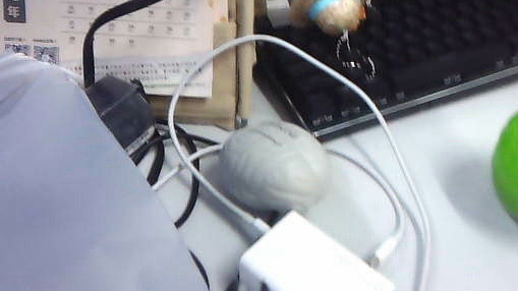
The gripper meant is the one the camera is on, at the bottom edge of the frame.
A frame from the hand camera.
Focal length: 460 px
- forward gap from fingertips along the tool axis to the keyboard at (466,26): 0.328 m
- the keyboard at (466,26) sideways distance from gripper: 0.159 m right
